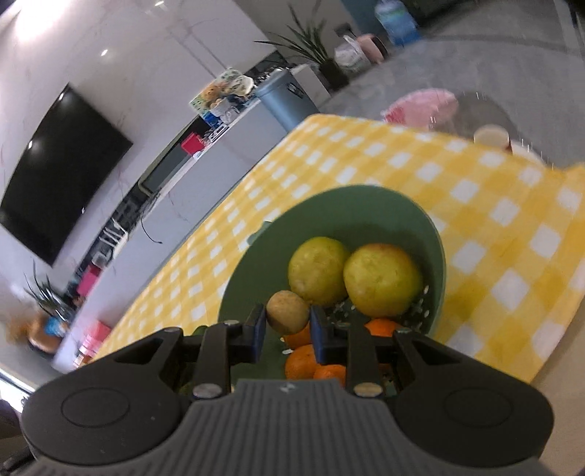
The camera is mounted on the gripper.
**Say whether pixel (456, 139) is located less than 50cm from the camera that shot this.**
yes

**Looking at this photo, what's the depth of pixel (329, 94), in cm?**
That's 169.1cm.

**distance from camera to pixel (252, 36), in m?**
1.514m from the camera.

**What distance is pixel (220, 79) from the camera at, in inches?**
Pixel (220, 79) sits about 62.2in away.

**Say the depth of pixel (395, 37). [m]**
The depth is 1.591m.

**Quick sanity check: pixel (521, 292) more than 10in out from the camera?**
no

